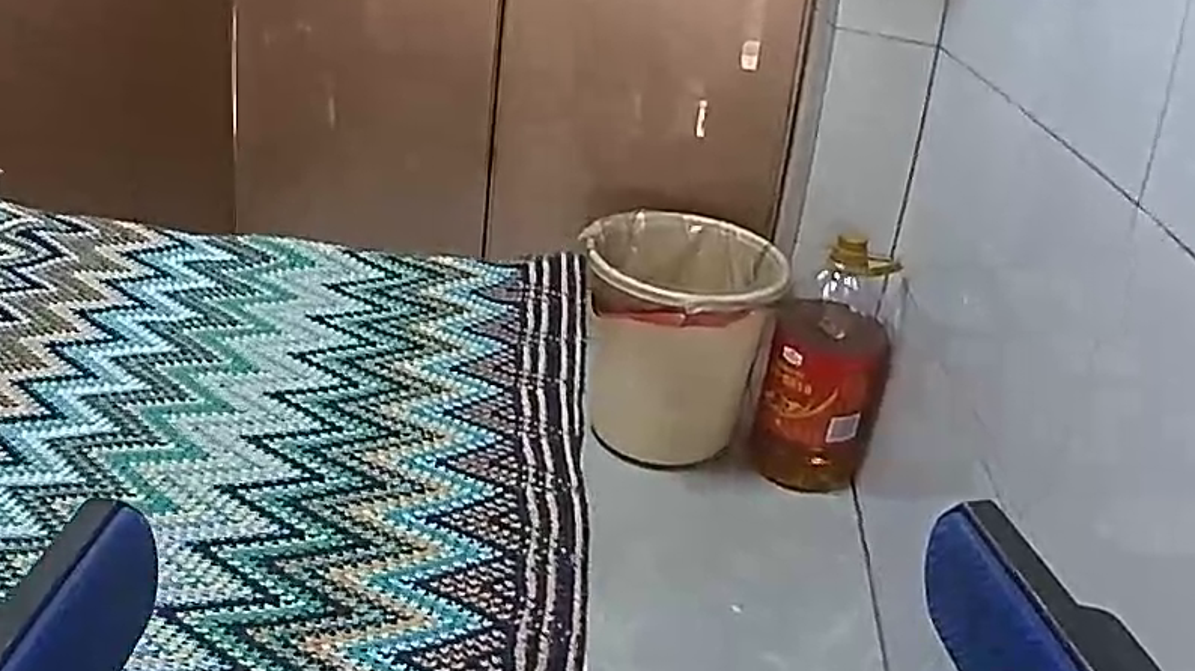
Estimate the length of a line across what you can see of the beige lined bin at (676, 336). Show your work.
Actual size: about 36.6 cm
Edge pixels: (684, 211), (684, 468)
Size in pixels = 468 - 211 = 257 px
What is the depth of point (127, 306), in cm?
57.0
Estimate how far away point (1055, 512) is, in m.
0.619
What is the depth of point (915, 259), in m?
1.118
